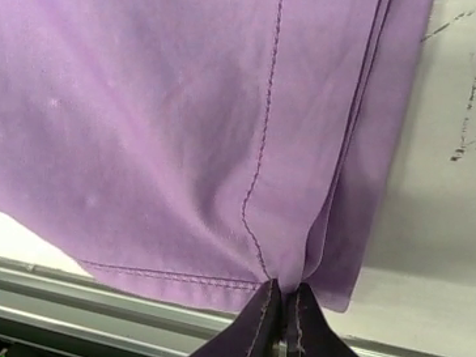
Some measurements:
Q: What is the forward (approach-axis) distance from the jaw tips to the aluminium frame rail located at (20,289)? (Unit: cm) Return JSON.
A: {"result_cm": 5.5}
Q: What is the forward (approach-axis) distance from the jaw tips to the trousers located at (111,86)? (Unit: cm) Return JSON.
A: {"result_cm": 4.0}
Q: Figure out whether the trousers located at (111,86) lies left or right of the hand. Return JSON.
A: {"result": "left"}
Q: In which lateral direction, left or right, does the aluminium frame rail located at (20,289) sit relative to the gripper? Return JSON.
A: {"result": "left"}
